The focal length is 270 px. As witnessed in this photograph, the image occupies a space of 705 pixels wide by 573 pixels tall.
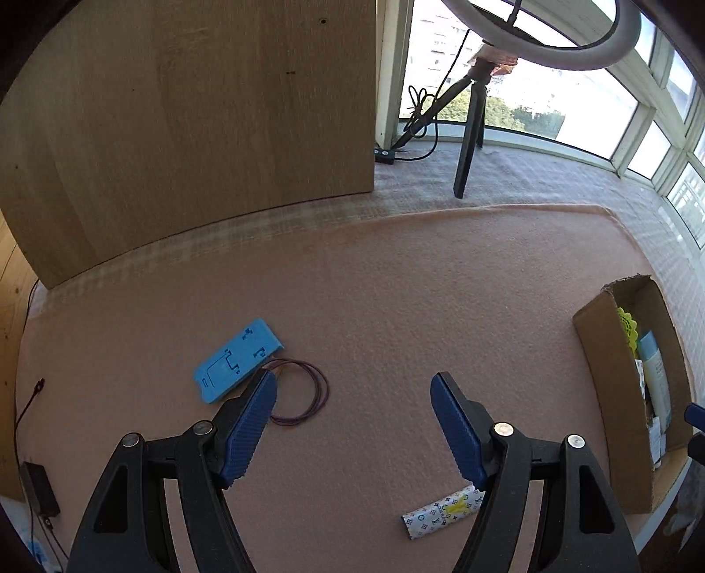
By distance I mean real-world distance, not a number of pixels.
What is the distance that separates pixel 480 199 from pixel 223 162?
0.320 metres

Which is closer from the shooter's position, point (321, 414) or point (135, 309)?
point (321, 414)

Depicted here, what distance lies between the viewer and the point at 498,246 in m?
0.274

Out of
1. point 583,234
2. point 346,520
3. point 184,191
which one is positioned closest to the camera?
point 346,520

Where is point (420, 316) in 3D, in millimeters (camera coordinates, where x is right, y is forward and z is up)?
(56, 227, -14)

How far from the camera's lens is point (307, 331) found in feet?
0.715

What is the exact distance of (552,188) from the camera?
1.205 ft

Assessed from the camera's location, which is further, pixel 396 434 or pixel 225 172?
pixel 225 172

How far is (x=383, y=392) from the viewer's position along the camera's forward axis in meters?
0.195

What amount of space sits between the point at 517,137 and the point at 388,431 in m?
0.610

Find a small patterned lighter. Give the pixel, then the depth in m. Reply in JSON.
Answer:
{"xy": [443, 511], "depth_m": 0.139}

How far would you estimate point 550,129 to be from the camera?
430 millimetres

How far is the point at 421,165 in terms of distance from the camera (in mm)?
351

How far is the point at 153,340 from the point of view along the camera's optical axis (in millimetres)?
205

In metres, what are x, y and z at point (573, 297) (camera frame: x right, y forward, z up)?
(0.259, 0.245, 0.004)

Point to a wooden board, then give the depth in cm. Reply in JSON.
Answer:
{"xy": [190, 110], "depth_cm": 17.9}

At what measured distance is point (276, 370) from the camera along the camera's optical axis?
0.656ft

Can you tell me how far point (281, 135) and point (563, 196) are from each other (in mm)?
474

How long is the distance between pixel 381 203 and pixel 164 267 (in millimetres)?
261
